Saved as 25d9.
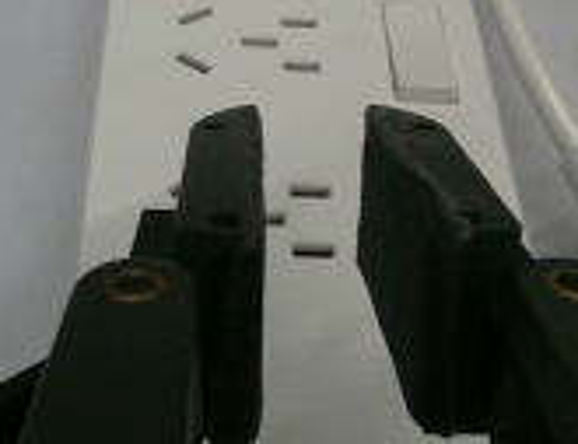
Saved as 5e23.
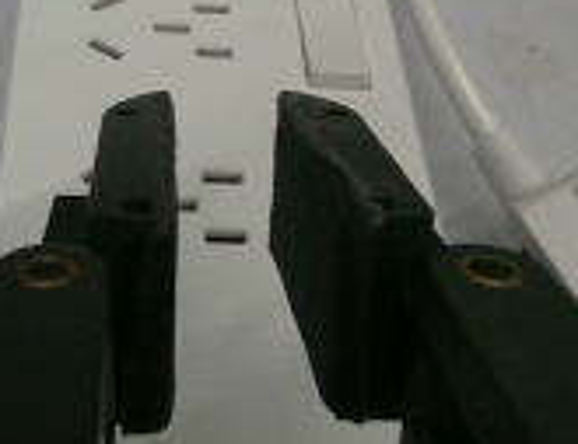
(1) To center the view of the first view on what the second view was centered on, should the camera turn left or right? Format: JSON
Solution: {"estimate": "right"}
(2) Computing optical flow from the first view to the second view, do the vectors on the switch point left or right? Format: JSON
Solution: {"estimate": "left"}
